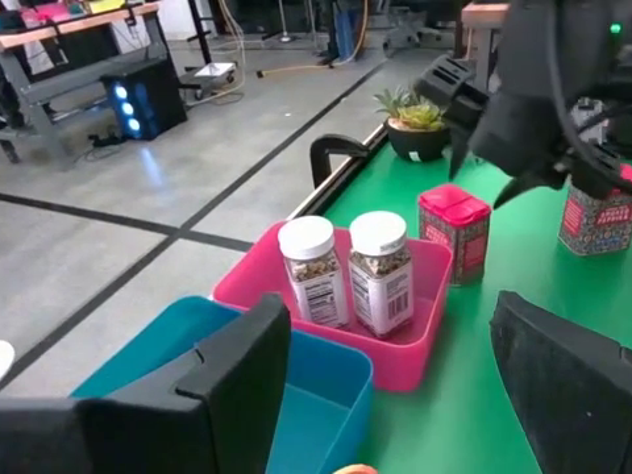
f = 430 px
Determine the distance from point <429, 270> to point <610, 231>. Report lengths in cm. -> ~20.4 centimetres
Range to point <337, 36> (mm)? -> ~4619 millimetres
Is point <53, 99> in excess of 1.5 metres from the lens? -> yes
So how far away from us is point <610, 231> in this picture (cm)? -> ~42.5 centimetres
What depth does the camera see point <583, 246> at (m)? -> ~0.436 metres
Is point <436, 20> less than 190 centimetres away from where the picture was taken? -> no
